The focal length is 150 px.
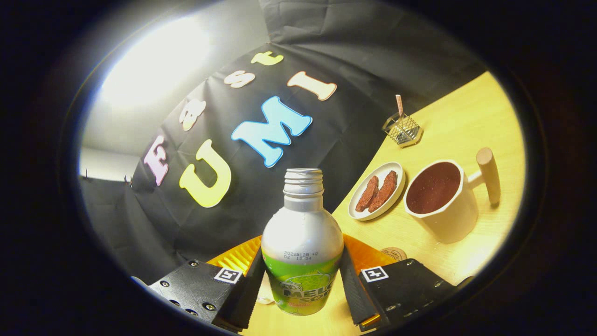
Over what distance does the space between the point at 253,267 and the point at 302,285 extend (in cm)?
4.3

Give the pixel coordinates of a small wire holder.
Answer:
[403,129]

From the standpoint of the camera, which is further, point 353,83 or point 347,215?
point 353,83

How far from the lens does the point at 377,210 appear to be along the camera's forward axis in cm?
26.9

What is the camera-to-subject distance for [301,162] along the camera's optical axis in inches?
25.34

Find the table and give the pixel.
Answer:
(466, 126)

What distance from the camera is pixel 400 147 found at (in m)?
0.416

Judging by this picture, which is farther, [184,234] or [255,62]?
[255,62]

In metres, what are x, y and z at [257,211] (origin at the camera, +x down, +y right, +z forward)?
(0.185, -0.197, 0.618)

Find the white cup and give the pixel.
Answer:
[443, 198]

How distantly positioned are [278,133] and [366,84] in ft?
2.051

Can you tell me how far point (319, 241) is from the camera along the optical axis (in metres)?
0.089

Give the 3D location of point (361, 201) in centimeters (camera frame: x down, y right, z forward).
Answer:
(7.7, 14.2, 34.7)

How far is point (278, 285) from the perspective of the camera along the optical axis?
0.310ft

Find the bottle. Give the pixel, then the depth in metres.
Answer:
(302, 243), 0.086 metres

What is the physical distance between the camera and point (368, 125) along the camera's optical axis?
2.211ft

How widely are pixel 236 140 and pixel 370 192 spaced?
0.614 m

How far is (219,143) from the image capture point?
0.652 metres

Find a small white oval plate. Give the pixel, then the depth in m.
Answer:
(359, 211), 0.336 m

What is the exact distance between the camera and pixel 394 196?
0.261 m

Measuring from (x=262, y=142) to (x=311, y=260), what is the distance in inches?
25.16

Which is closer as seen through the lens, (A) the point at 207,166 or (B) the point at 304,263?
(B) the point at 304,263

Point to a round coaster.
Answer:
(392, 255)
